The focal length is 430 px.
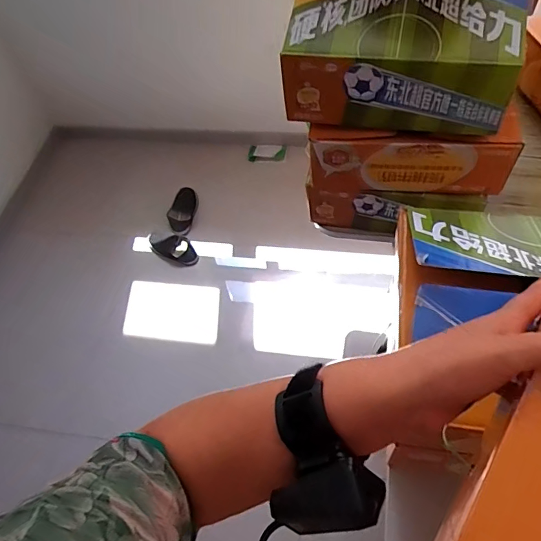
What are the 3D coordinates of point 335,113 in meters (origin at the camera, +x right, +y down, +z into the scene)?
(0.095, -0.230, 0.626)

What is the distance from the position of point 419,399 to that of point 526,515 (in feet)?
0.25

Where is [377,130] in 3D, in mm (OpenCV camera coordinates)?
(160, -207, 632)

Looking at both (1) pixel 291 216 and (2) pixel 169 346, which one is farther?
(1) pixel 291 216

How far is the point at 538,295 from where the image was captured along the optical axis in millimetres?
289

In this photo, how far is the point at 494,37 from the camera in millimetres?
522

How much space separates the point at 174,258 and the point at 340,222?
1.04 metres

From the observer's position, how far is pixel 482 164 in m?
0.64

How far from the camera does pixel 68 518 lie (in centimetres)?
22.2

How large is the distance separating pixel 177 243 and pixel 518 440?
1.61 meters

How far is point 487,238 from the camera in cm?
48.7

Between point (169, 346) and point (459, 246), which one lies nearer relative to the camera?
point (459, 246)

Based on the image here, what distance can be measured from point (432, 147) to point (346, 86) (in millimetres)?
158

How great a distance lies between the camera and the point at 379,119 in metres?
0.62

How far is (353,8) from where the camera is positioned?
570 millimetres

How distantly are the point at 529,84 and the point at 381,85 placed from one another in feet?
1.86

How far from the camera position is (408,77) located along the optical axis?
1.821 ft

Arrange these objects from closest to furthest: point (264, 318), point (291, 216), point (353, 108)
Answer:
1. point (353, 108)
2. point (264, 318)
3. point (291, 216)

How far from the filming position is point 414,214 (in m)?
0.54

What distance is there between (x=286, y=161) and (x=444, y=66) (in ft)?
4.93

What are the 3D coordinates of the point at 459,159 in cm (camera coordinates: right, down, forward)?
(28.6, -16.8, 63.8)

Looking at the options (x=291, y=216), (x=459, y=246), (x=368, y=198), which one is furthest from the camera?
(x=291, y=216)

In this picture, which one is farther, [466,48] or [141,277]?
[141,277]
